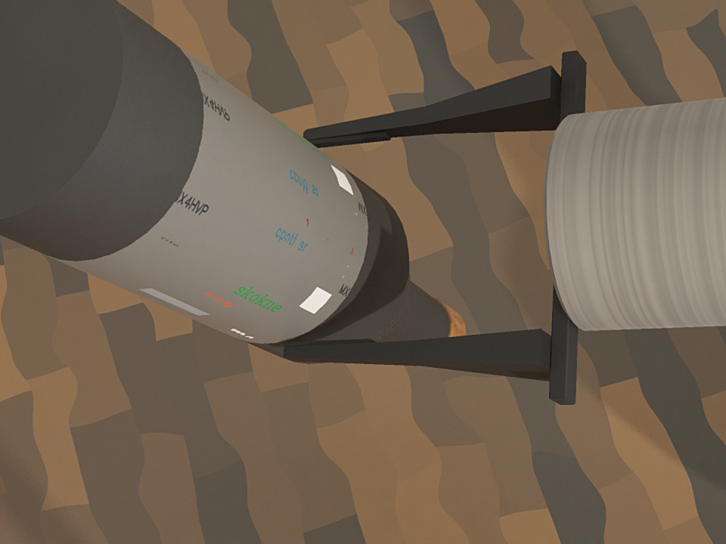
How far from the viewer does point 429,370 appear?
74.1 cm

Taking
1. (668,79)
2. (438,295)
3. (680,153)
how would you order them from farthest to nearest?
(668,79)
(438,295)
(680,153)

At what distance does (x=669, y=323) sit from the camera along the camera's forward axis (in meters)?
0.436

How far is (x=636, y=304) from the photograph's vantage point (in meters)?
0.428

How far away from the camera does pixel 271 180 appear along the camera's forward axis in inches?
17.14

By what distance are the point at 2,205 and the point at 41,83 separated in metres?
0.036

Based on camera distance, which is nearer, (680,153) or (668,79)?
(680,153)

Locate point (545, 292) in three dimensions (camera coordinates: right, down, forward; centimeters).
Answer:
(10.2, 1.1, 76.6)

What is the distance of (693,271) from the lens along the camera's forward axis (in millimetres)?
413

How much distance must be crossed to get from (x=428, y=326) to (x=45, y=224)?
25.2 cm

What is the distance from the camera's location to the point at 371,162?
81.1 centimetres

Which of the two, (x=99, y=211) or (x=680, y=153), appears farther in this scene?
(x=680, y=153)

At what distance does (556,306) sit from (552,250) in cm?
2.9

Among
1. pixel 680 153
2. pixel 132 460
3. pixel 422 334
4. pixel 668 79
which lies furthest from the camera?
pixel 668 79

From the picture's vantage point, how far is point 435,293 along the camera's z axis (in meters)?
0.765

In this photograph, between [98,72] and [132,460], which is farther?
[132,460]

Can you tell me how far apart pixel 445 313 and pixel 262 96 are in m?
0.269

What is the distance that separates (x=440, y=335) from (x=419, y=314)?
29 millimetres

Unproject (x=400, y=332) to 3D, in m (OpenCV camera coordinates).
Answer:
(0.016, 0.026, 0.583)

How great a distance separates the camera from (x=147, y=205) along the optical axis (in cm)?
39.1

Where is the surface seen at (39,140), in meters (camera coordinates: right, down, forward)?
(-0.088, -0.036, 0.374)

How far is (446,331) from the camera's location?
24.30 inches

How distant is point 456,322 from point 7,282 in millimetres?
282
